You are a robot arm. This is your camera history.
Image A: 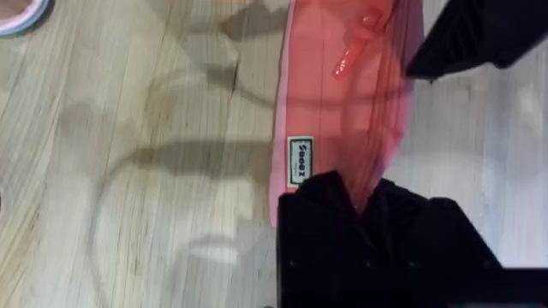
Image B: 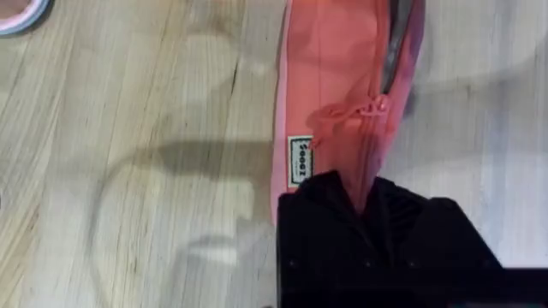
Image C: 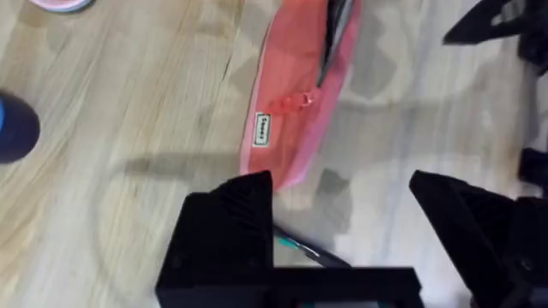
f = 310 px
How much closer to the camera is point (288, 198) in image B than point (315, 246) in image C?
20.8 centimeters.

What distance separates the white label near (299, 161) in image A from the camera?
Approximately 22.0 centimeters.

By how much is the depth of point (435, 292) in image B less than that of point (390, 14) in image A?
9.2 centimeters.

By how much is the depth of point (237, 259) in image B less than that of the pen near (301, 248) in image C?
10.1 centimeters.

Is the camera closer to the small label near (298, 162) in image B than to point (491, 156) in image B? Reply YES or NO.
YES.

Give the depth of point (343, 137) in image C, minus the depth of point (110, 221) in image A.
13.4 centimeters.

